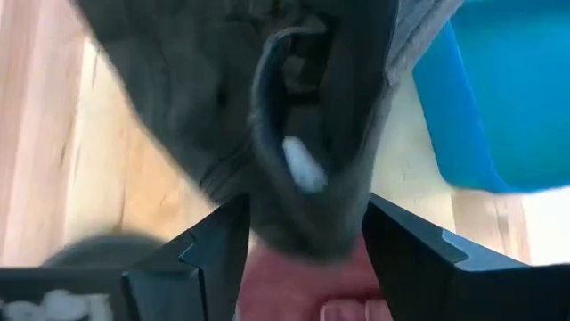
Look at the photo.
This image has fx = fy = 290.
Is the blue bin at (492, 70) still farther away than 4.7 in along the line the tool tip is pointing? yep
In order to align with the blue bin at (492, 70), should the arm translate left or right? right
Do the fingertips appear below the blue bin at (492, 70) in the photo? yep
